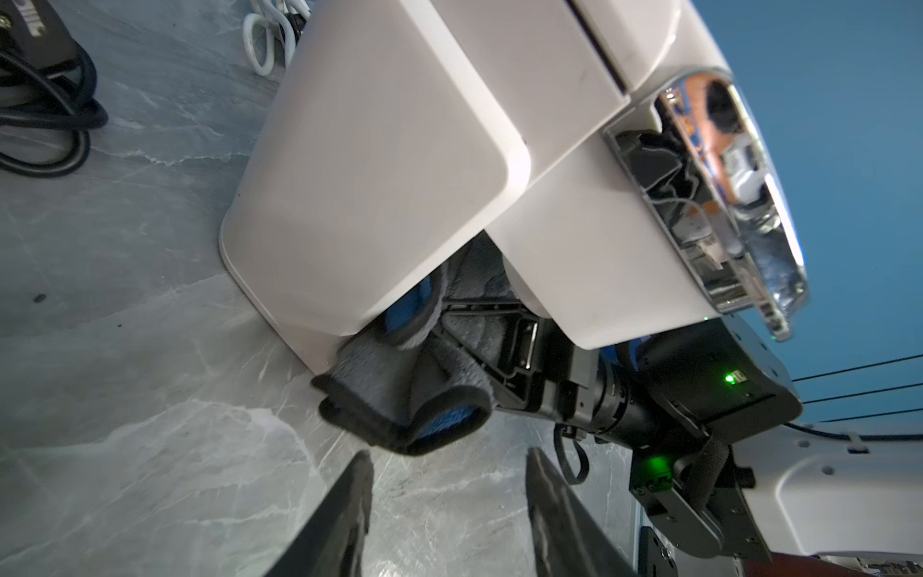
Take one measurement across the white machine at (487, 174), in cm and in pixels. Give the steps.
Physical size ≈ 22.4 cm
Endpoints: (237, 193), (767, 154)
Size in pixels = √((767 − 237)² + (193 − 154)²) = 531 px
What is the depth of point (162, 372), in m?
0.170
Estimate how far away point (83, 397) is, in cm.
14.8
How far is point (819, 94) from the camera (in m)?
0.340
